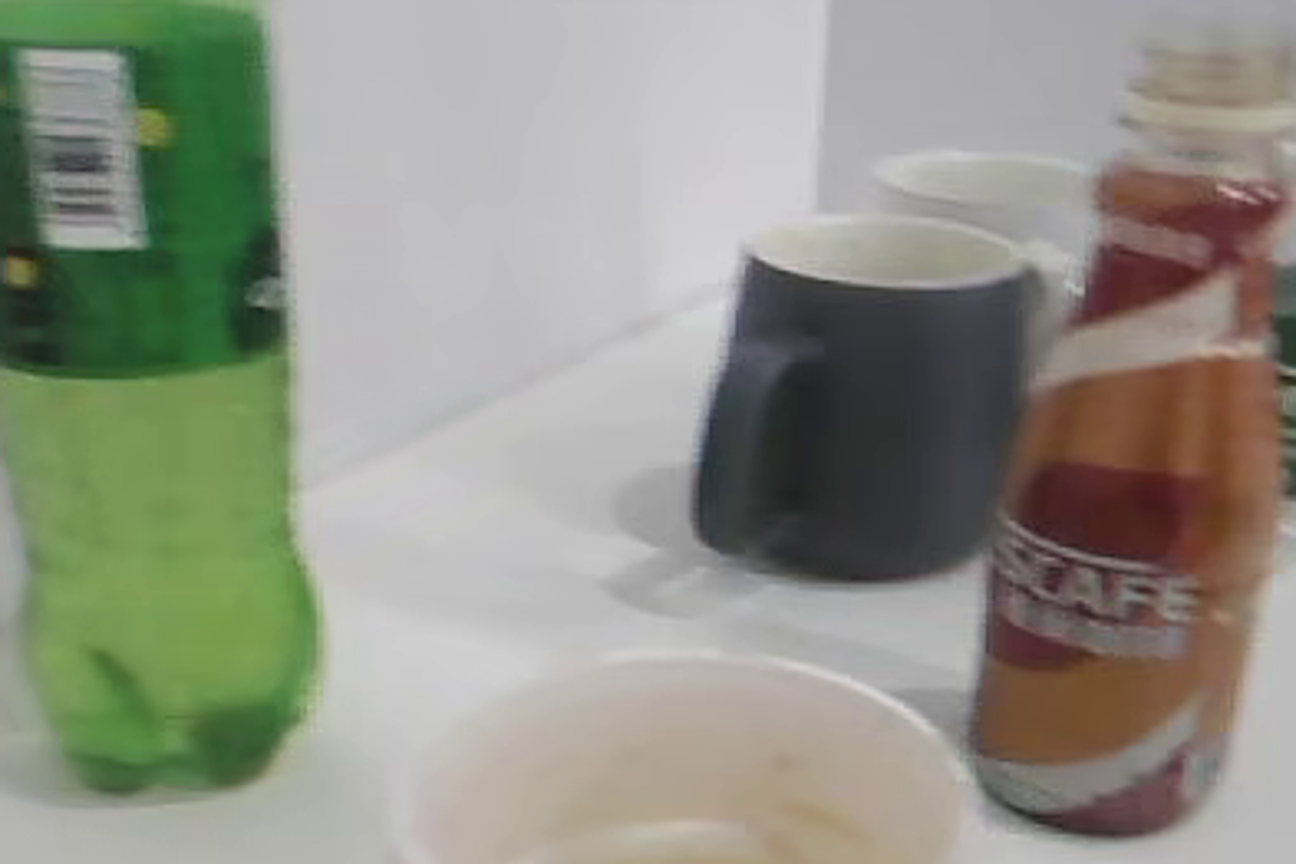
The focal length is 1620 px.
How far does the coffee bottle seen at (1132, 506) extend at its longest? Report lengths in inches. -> Roughly 6 in.
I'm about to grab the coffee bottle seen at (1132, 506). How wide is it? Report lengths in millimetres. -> Roughly 48 mm.
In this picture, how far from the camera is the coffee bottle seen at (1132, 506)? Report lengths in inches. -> 12 in, roughly.
